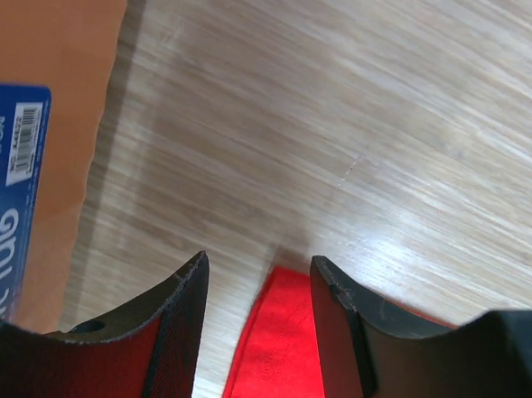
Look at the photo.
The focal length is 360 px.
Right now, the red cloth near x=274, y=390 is 83 millimetres from the gripper tips.
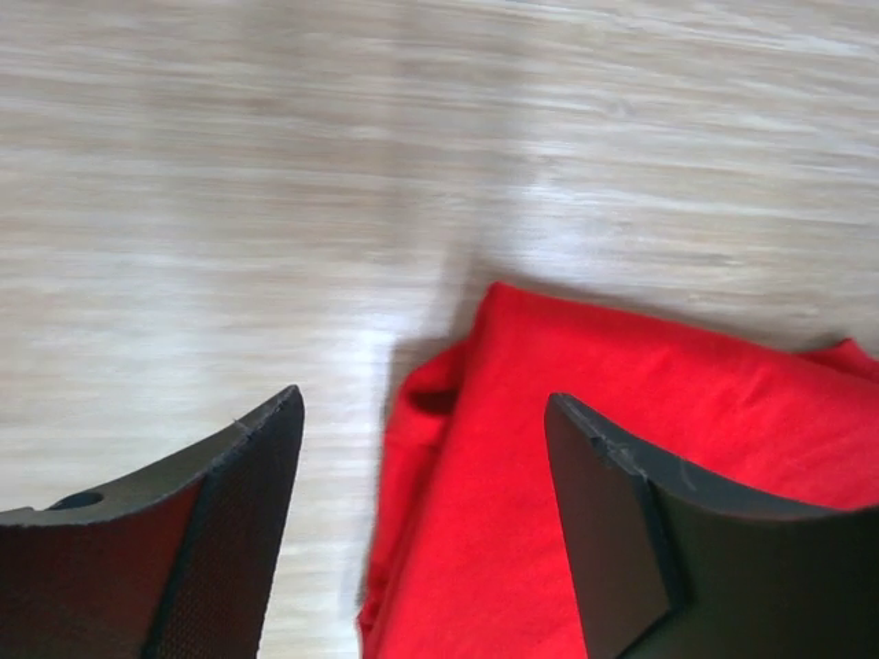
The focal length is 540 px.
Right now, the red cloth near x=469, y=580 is 141 millimetres from the gripper tips.
